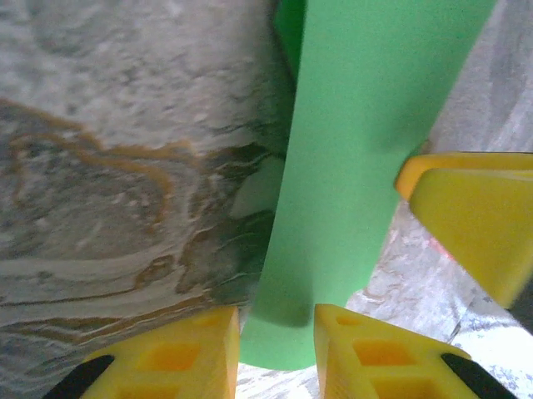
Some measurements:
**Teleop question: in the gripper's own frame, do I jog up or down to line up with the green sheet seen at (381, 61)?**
Up.

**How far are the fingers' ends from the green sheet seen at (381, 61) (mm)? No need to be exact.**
82 millimetres.

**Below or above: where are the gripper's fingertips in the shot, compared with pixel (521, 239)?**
Below.

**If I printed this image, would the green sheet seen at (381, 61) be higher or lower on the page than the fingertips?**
Higher.

